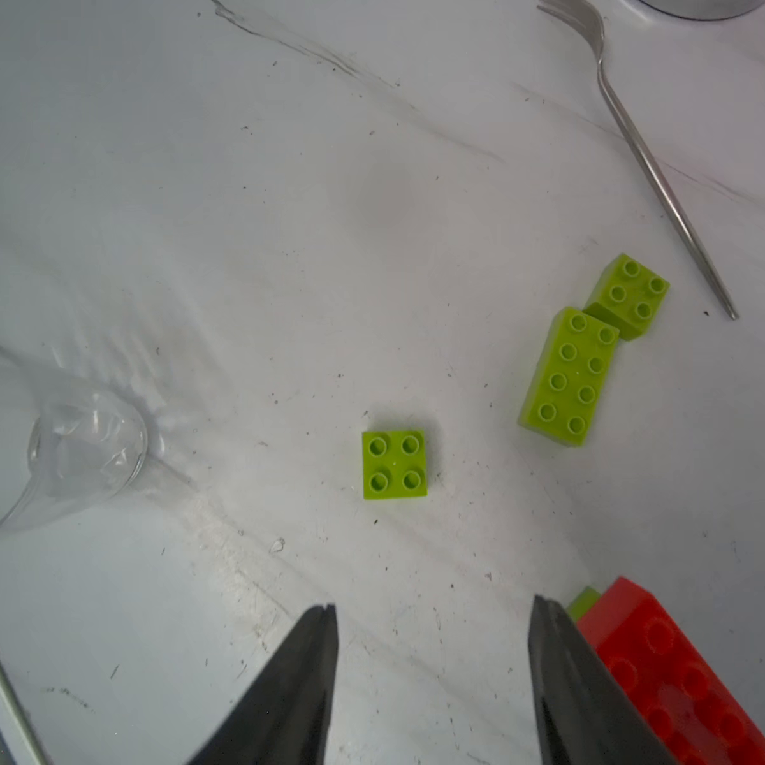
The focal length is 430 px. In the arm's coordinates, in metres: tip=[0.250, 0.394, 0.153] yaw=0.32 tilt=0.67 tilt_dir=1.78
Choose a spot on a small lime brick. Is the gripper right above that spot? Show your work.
Small lime brick: pixel (628, 293)
Spot straight below the gripper: (411, 541)
Offset right in the image ≈ 0.115 m
Offset up in the image ≈ 0.123 m
Image right, in the arm's axes = (cos(yaw), sin(yaw)) = (cos(0.32), sin(0.32)) = (0.949, 0.315)
Image up, in the arm's axes = (-sin(yaw), cos(yaw)) = (-0.315, 0.949)
Move = offset right × image right + offset up × image up = 0.115 × (0.949, 0.315) + 0.123 × (-0.315, 0.949) = (0.070, 0.153) m
Target = tip + move = (0.250, 0.394) + (0.070, 0.153) = (0.320, 0.547) m
Distance to move = √(0.070² + 0.153²) = 0.168 m
Lined up (within 0.02 m)? 0.168 ≥ 0.02, so no
